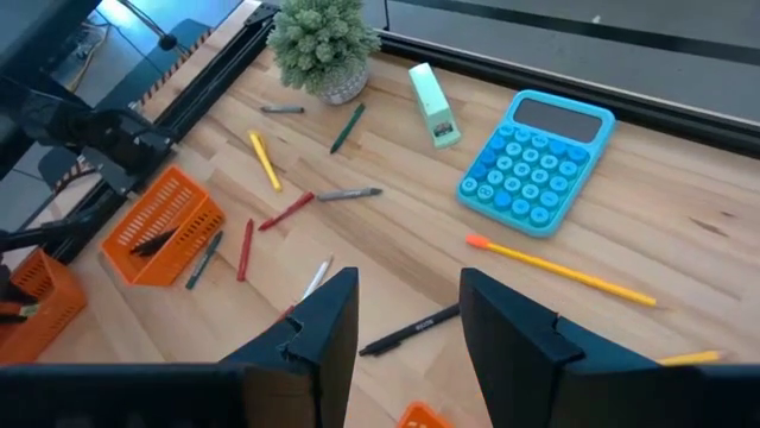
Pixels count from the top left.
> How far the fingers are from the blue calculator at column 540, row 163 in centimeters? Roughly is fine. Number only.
33
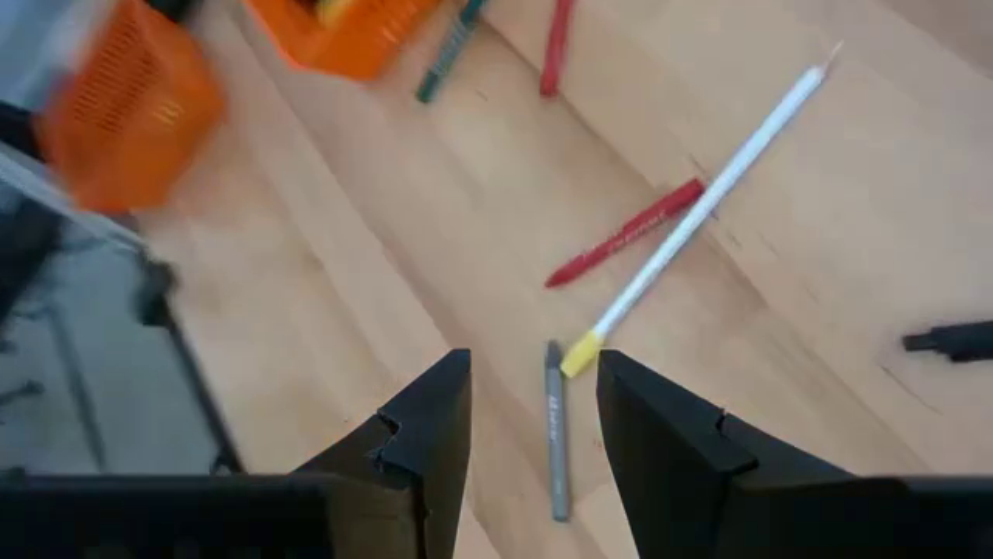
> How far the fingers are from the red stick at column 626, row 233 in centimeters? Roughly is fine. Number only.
15
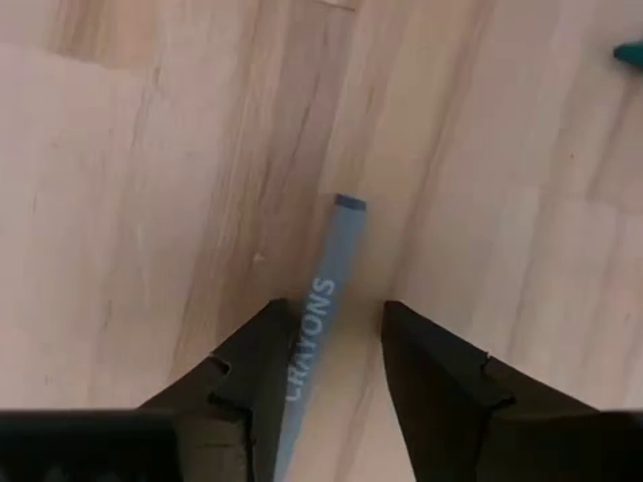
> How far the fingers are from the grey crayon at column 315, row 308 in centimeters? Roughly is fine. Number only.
1
